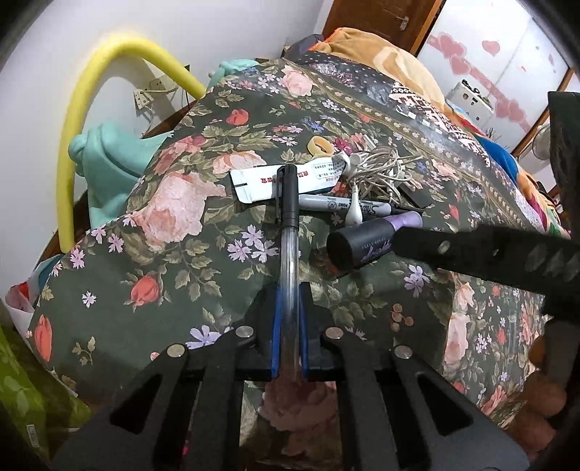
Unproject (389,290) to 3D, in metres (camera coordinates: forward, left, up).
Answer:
(0.131, -0.064, -0.037)

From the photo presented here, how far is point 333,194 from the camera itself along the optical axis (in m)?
0.168

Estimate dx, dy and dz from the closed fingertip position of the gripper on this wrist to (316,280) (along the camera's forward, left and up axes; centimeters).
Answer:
(0.3, -1.6, 0.6)

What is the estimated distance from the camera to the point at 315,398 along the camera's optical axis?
8.5cm

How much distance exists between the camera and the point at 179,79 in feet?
1.936

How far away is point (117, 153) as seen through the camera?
0.376m

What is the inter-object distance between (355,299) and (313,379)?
0.228ft

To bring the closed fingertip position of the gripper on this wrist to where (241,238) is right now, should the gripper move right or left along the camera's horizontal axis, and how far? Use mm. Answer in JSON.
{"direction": "left", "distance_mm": 28}

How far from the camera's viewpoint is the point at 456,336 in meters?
0.148

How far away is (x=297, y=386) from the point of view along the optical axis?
8.9 centimetres

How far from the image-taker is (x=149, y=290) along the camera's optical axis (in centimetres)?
10.4

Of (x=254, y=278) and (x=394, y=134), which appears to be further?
(x=394, y=134)

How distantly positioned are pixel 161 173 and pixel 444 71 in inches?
85.63

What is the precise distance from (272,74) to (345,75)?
0.161 metres

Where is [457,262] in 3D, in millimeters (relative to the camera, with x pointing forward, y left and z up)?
(76, -72, -13)

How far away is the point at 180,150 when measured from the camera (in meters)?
0.159

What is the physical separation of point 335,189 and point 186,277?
0.124 metres

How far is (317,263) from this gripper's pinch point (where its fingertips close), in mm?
25

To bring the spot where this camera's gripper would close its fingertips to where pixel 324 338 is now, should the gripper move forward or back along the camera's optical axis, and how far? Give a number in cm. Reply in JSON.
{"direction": "back", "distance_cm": 5.6}

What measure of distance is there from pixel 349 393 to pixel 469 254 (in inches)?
2.75

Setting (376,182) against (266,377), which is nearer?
(266,377)

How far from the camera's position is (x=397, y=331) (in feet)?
0.369

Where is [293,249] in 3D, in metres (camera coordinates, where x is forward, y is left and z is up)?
(0.122, -0.001, -0.009)

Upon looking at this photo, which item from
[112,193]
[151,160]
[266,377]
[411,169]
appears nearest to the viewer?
[266,377]

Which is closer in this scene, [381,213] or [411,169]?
[381,213]

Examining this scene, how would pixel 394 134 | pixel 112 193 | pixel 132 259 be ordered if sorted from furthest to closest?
pixel 112 193, pixel 394 134, pixel 132 259

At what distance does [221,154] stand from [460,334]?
0.858ft
